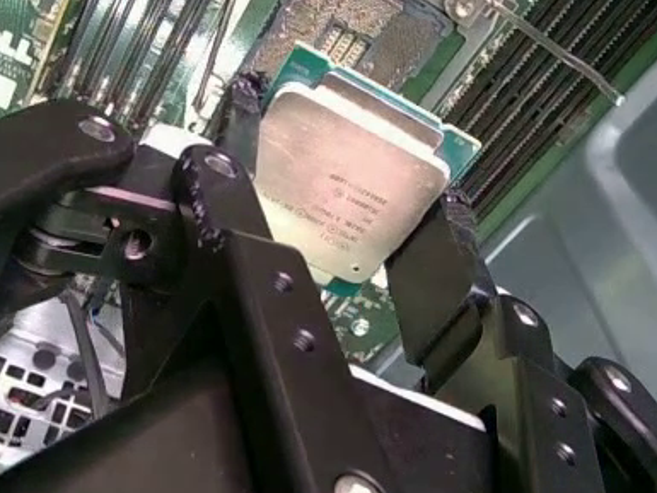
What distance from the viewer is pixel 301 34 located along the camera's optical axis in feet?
0.690

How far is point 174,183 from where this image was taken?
10.9 cm

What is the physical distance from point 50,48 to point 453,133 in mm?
113

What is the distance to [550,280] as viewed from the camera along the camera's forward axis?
22.9cm

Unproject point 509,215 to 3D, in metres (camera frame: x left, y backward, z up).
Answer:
(-0.068, -0.259, 0.012)

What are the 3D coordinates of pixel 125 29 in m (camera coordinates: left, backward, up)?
(0.064, -0.207, 0.069)

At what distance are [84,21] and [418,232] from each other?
0.128 meters

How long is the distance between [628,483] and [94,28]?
18.7 centimetres

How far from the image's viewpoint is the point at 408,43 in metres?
0.213

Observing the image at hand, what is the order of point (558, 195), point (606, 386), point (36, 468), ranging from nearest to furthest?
point (36, 468)
point (606, 386)
point (558, 195)

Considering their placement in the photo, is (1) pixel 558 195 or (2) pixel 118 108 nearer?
(2) pixel 118 108

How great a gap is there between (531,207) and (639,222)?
49 millimetres

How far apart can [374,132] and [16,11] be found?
0.136 meters

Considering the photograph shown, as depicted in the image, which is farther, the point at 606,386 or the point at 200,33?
the point at 200,33

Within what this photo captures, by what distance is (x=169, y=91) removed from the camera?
0.727ft

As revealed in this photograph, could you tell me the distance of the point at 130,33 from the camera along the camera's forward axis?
0.681 ft

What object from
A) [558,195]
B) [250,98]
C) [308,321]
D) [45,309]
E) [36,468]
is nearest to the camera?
[36,468]

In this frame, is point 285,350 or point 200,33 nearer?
point 285,350

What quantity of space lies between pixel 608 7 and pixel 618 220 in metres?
0.066

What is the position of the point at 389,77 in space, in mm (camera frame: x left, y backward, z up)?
(-20, -221, 56)

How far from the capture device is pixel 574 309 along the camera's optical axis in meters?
0.215

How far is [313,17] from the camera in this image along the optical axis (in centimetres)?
20.7

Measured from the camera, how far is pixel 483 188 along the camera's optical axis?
0.821 feet
